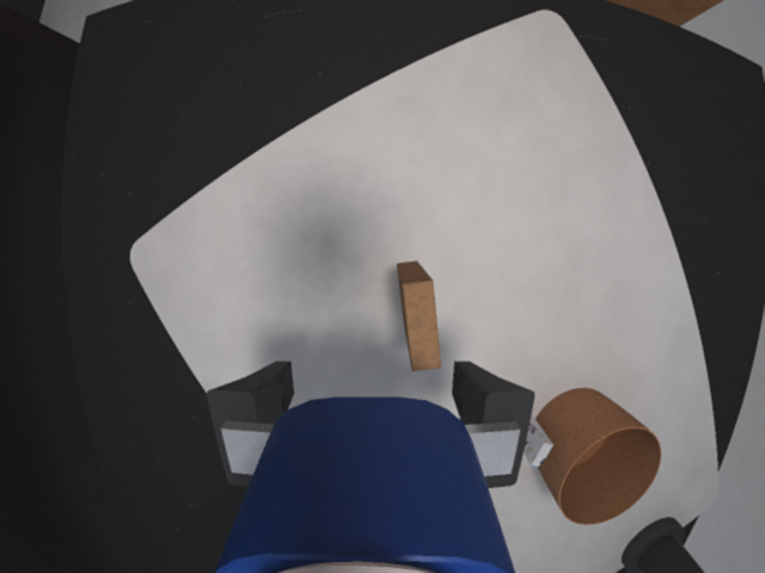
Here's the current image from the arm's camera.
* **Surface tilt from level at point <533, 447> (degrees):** 89 degrees
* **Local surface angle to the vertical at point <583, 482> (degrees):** 2 degrees
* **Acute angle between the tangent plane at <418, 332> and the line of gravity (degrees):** 90 degrees
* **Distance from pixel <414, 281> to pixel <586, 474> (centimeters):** 27.2 centimetres
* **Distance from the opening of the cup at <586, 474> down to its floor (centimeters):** 8.0 centimetres
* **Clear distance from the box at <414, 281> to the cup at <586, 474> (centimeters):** 13.3 centimetres
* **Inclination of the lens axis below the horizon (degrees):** 81 degrees
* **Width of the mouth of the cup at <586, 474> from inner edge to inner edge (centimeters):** 9.0 centimetres
